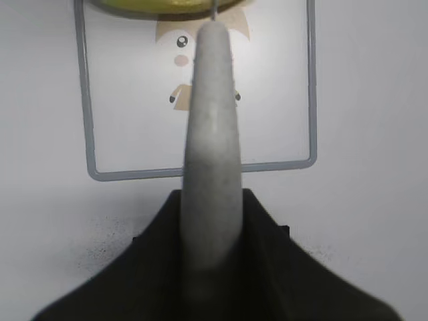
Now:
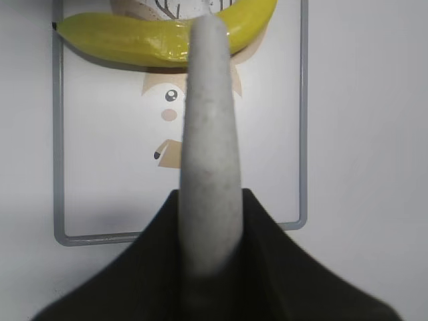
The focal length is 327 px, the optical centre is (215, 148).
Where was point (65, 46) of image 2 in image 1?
[85, 2]
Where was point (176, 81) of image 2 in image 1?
[186, 27]
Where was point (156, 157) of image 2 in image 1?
[171, 101]
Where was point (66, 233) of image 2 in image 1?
[98, 170]
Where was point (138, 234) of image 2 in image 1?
[159, 171]
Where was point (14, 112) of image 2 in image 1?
[46, 64]
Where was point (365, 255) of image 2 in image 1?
[377, 192]
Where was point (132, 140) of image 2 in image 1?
[149, 86]
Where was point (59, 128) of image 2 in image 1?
[85, 76]
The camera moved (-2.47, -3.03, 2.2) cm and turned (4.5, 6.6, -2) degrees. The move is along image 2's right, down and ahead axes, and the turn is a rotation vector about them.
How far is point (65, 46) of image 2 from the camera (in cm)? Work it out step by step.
Same point in image 1: (85, 2)
Lens distortion: small
With the camera's turn undone = (85, 2) rotated by (-4.5, -6.6, 2) degrees = (49, 20)
Shift in y = 20 - 46 = -26 px
Pixels from centre = 20 - 148 = -128 px
Depth = (focal length * move down - pixels from centre * move ahead) / shift = (327 * (-3.03) - (-128) * 2.2) / (-26) = (-990.81 - (-281.6)) / (-26) = -709.21 / (-26) = 27.3 cm
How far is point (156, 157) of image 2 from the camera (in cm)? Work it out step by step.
Same point in image 1: (171, 101)
Lens distortion: small
With the camera's turn undone = (171, 101) rotated by (-4.5, -6.6, 2) degrees = (134, 124)
Shift in y = 124 - 157 = -33 px
Pixels from centre = 124 - 148 = -24 px
Depth = (focal length * move down - pixels from centre * move ahead) / shift = (327 * (-3.03) - (-24) * 2.2) / (-33) = (-990.81 - (-52.8)) / (-33) = -938.01 / (-33) = 28.4 cm
